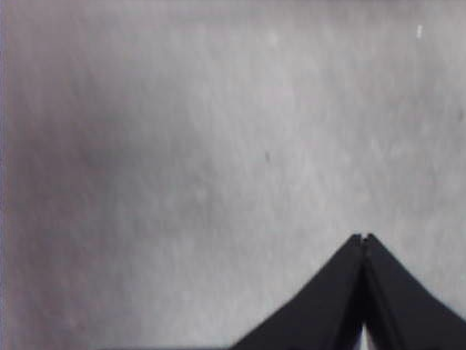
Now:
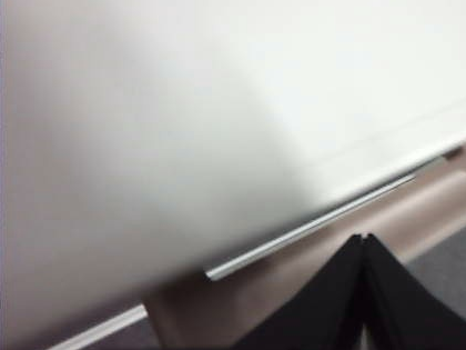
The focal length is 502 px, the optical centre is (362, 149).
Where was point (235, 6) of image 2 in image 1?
out of view
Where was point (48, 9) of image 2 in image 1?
out of view
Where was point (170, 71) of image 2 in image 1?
out of view
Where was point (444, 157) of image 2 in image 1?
out of view
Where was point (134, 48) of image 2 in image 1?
out of view
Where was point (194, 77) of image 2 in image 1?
out of view
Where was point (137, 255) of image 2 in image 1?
out of view
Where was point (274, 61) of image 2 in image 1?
out of view
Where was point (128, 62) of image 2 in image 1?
out of view
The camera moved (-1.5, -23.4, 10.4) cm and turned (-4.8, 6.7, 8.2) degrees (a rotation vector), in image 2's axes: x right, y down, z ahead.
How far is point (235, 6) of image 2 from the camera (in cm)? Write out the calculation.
In image 1: out of view, so can't triangulate
Depth ≈ 15.9 cm
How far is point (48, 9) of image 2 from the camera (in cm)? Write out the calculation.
In image 1: out of view, so can't triangulate
Depth ≈ 13.2 cm
